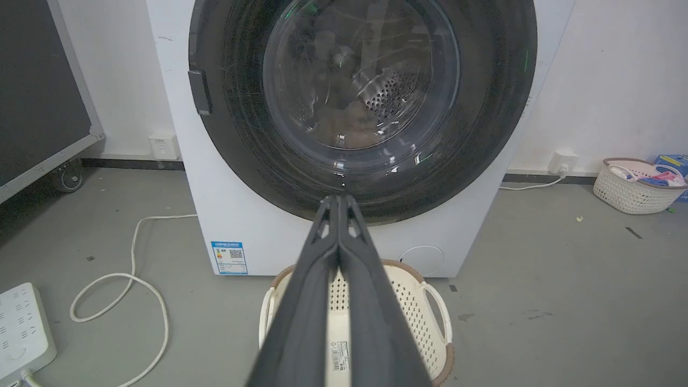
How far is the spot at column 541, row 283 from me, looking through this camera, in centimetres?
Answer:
71.6 centimetres
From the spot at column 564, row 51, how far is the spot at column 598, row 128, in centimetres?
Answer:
41.2 centimetres
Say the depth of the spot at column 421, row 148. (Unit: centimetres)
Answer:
46.7 centimetres
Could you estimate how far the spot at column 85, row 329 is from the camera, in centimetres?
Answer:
52.9 centimetres
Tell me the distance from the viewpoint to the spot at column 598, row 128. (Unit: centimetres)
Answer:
106.5 centimetres
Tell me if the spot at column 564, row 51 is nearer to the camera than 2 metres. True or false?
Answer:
True
